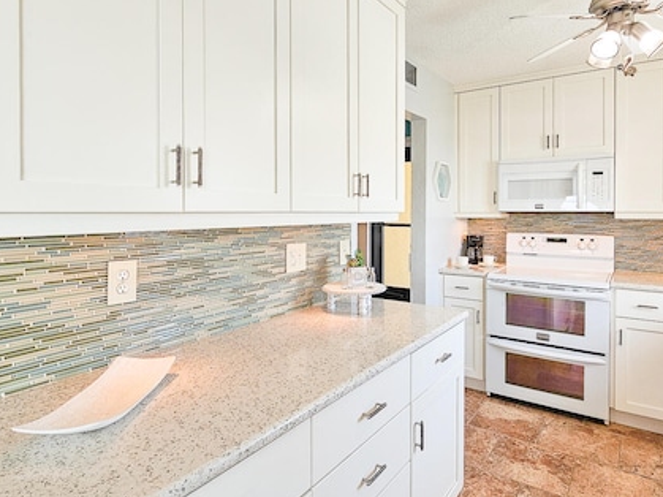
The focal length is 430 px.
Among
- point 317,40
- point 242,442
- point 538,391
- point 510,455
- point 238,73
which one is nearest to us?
point 242,442

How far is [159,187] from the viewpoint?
1057mm

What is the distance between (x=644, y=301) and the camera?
102 inches

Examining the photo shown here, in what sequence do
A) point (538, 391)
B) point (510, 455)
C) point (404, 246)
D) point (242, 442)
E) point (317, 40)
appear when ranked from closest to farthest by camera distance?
point (242, 442)
point (317, 40)
point (510, 455)
point (538, 391)
point (404, 246)

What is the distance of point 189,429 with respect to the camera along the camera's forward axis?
3.14ft

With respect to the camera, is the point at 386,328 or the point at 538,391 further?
the point at 538,391

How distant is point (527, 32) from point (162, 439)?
2661mm

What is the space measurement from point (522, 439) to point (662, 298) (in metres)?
1.18

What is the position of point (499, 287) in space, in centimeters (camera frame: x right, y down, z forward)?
(119, 26, 303)

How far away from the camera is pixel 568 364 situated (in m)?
2.83

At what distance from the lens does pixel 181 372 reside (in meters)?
1.26

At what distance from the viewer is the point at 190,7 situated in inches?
42.6

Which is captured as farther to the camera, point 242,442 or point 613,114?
point 613,114

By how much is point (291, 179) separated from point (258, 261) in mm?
447

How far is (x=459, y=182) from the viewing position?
3.53m

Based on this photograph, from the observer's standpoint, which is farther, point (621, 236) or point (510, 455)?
point (621, 236)

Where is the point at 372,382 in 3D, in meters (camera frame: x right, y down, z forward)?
(0.13, 0.39, 1.32)

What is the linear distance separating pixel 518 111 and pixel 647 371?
6.42 ft

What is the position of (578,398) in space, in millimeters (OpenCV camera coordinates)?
(1614, 963, 2823)

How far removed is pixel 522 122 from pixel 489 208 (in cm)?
70

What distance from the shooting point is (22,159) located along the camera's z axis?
844 mm

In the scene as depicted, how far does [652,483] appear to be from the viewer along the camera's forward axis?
2184 mm

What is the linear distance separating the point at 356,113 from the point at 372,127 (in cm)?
13
